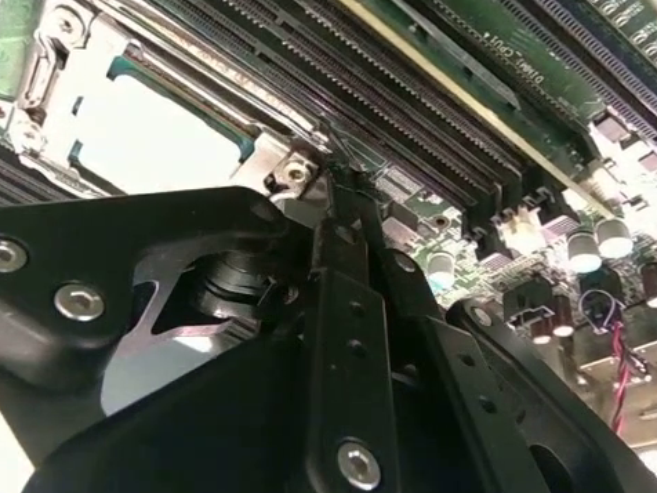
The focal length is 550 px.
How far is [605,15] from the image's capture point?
4.37 inches

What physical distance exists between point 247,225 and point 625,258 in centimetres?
11.6

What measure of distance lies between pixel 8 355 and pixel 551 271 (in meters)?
0.152

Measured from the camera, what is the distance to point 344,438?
2.59 inches

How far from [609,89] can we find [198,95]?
0.314ft

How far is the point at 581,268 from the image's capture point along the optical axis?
0.157 meters

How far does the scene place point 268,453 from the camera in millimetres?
68

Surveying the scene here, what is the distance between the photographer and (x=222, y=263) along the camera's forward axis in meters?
0.110

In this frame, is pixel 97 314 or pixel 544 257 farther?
pixel 544 257

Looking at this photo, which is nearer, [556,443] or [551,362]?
[556,443]

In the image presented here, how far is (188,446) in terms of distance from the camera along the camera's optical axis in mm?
64

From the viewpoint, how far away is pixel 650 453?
0.168 m

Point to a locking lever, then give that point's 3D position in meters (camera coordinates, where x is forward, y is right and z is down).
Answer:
[225, 76], at (0.137, -0.026, -0.043)

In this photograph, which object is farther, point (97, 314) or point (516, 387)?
point (516, 387)

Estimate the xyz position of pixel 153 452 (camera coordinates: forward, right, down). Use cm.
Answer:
(6.1, -2.0, 2.3)

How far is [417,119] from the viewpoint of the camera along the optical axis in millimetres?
136

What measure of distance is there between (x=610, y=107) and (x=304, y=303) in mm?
87

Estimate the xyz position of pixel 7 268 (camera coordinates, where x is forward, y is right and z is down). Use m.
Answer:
(0.069, -0.042, 0.003)
